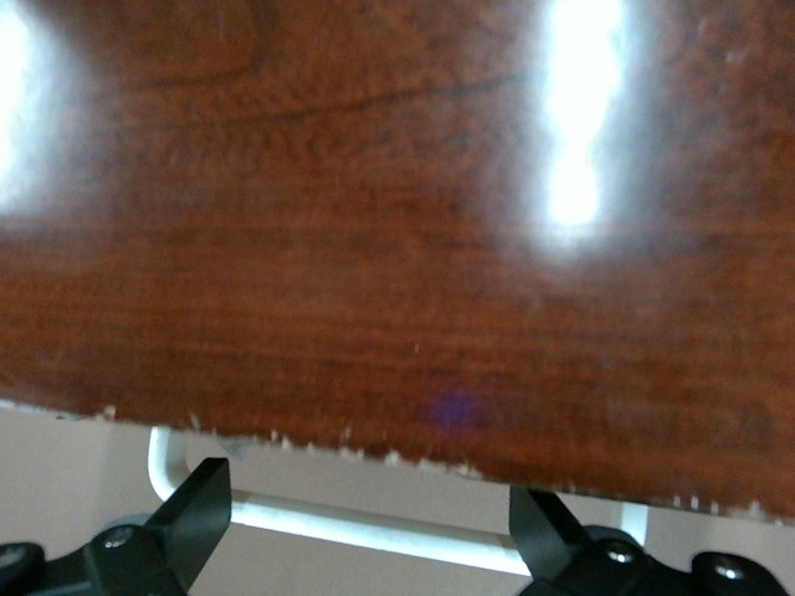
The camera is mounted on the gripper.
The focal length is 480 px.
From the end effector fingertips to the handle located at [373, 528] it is 1.4 cm.
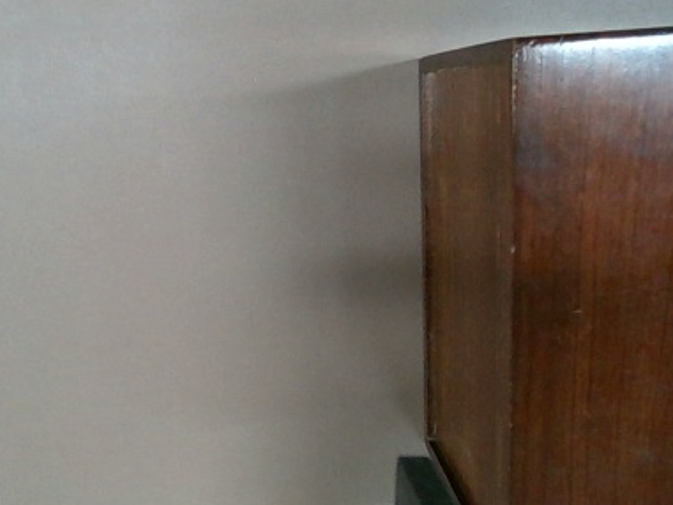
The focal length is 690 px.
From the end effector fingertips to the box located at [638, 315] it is 32.2 cm.
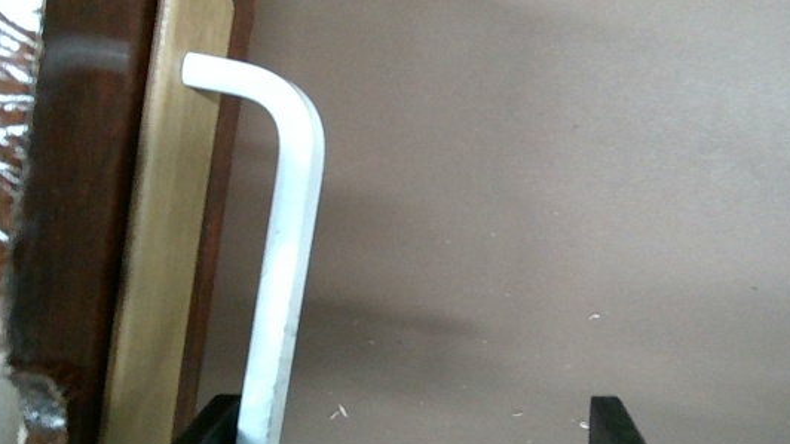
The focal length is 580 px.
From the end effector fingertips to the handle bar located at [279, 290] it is 6.5 cm.
